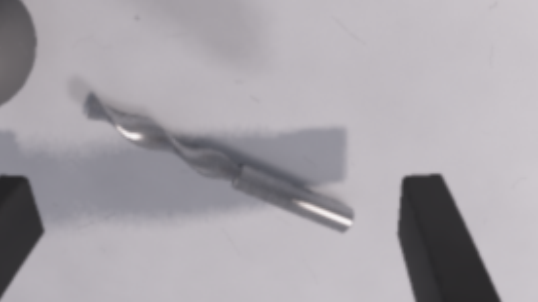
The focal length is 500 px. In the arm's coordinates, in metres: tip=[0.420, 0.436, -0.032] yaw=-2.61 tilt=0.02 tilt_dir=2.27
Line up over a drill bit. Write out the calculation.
Drill bit: at (229, 170)
Going straight down, the gripper lands at: (223, 147)
Offset right in the picture ≈ 0.002 m
Offset up in the picture ≈ -0.005 m
Picture right, in the arm's axes = (cos(yaw), sin(yaw)) = (cos(-2.61), sin(-2.61)) = (-0.862, -0.507)
Picture up, in the arm's axes = (-sin(yaw), cos(yaw)) = (0.507, -0.862)
Move = offset right · picture right + offset up · picture up = 0.002 · (-0.862, -0.507) + (-0.005) · (0.507, -0.862) = (-0.004, 0.003) m
New position = tip + move = (0.420, 0.436) + (-0.004, 0.003) = (0.416, 0.439) m
Distance to move = √((-0.004)² + 0.003²) = 0.005 m
Lined up already (within 0.02 m)? 0.005 < 0.02, so yes
